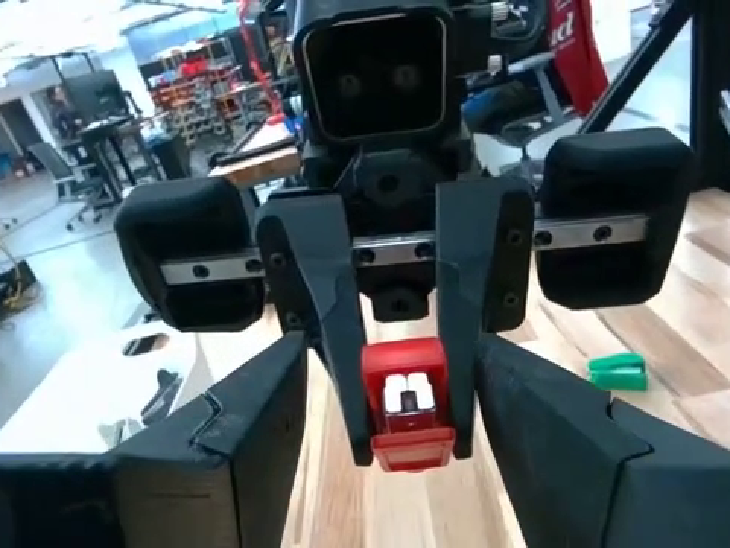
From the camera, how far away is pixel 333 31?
0.15 metres

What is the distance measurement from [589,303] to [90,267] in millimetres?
4582

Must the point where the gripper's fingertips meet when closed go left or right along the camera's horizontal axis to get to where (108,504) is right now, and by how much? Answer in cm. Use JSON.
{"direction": "left", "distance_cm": 2.6}

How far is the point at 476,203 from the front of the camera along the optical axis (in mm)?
152

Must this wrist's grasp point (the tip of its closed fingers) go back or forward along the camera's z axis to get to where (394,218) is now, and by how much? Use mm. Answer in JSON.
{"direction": "forward", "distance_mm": 75}

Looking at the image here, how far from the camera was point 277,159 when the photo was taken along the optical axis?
5.278 feet

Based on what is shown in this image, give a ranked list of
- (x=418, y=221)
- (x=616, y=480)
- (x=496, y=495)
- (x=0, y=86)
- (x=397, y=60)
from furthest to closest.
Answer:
(x=0, y=86) → (x=496, y=495) → (x=418, y=221) → (x=397, y=60) → (x=616, y=480)

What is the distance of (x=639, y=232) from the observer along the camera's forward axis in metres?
0.17

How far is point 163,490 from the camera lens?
40 millimetres

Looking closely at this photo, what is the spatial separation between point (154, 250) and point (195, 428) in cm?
13.0

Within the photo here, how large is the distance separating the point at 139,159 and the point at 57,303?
1871 mm

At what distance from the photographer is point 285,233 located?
0.517 ft

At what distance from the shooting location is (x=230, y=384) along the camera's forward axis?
7.8cm

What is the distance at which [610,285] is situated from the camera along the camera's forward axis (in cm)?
18.3

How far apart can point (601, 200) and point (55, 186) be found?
5538 millimetres

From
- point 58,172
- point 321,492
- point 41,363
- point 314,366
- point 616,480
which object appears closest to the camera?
point 616,480

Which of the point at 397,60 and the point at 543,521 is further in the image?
the point at 397,60

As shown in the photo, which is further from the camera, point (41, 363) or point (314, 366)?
point (41, 363)

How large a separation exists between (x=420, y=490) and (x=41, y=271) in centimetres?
474.3

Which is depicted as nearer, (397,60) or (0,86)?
(397,60)

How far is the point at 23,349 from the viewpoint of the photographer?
2963 mm

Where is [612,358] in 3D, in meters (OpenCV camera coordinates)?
(0.187, 0.064, 0.375)

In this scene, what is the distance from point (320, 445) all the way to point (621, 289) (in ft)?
0.95

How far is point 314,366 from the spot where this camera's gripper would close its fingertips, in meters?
0.41

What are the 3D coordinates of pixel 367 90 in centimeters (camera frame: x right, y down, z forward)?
(0.1, -6.2, 16.7)

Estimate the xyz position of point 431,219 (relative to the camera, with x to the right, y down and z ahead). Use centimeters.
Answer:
(2.4, -2.0, 18.4)

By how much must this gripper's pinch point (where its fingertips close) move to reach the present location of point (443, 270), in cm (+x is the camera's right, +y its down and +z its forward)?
(1.5, -2.1, 3.6)
